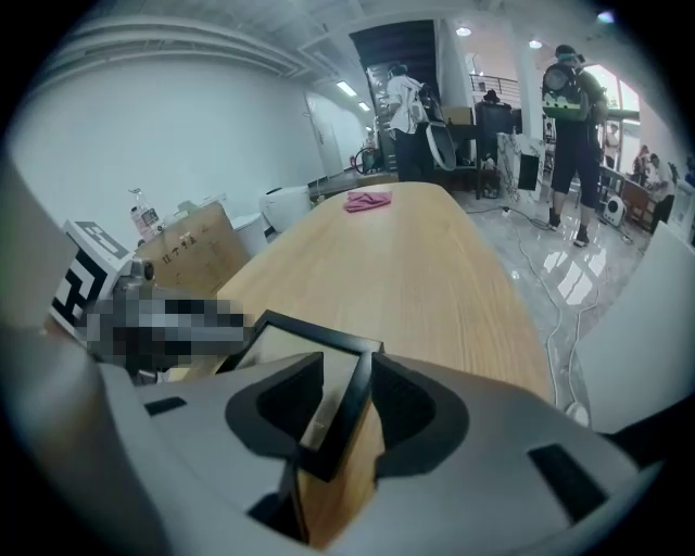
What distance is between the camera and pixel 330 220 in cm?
44.4

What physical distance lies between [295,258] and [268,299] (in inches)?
4.17

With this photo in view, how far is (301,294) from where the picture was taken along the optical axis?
0.741ft

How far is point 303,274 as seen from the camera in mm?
266

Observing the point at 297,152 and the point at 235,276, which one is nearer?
the point at 235,276

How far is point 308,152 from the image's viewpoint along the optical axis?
2.616 meters

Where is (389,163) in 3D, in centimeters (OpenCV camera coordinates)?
(66.1, -170.1, 212.8)

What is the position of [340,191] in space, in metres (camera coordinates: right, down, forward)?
(-0.073, -1.287, 2.314)

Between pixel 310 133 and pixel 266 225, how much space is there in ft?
7.413

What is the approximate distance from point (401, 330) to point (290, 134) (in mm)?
3221

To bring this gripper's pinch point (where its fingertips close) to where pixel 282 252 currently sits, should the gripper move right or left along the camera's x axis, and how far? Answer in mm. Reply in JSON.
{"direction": "left", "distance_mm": 134}

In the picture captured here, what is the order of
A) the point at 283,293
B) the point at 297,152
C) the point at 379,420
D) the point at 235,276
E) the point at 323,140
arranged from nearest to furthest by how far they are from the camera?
1. the point at 379,420
2. the point at 283,293
3. the point at 235,276
4. the point at 297,152
5. the point at 323,140

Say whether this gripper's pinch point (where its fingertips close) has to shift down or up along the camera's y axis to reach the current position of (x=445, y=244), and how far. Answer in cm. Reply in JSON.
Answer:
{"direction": "up", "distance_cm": 10.5}

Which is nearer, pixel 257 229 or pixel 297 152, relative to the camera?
pixel 257 229

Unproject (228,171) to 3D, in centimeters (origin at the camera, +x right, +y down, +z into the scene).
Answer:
(-123.3, -111.8, 133.4)

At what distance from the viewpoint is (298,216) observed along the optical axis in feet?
5.805

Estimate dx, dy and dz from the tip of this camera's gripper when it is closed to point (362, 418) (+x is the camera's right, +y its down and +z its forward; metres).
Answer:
(0.019, 0.052, -0.008)

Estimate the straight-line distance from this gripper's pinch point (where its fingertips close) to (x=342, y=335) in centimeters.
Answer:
4.8

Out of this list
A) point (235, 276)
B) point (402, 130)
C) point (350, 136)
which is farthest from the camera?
point (350, 136)

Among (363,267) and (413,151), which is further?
(413,151)

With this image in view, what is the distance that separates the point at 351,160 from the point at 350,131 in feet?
3.787

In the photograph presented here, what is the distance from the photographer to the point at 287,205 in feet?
5.449

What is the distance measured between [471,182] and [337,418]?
2.707 metres

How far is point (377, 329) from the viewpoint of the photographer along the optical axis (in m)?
0.157

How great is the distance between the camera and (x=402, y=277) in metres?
0.207

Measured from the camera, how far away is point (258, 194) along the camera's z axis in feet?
5.774

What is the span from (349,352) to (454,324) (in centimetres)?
10.5
